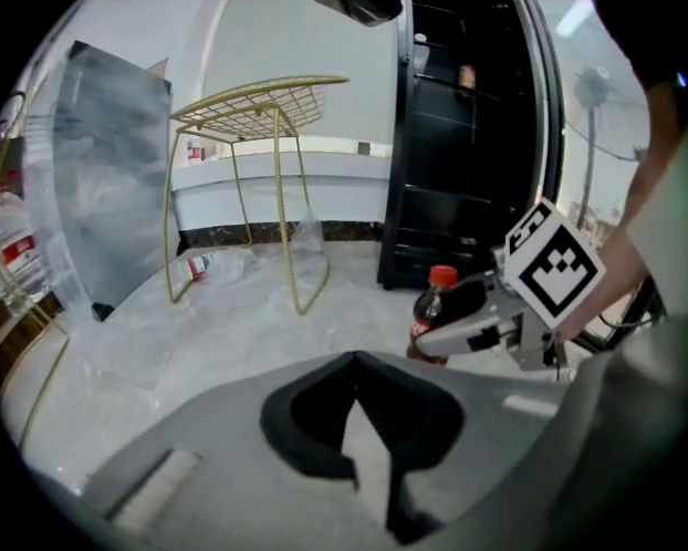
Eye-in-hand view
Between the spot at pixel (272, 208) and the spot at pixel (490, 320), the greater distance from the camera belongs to the spot at pixel (272, 208).
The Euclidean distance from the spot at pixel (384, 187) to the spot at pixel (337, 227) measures 26.9cm.
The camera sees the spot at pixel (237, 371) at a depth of 21.8cm.
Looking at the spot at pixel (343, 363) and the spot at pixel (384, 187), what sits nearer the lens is the spot at pixel (343, 363).
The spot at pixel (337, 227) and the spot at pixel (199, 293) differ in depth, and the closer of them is the spot at pixel (199, 293).
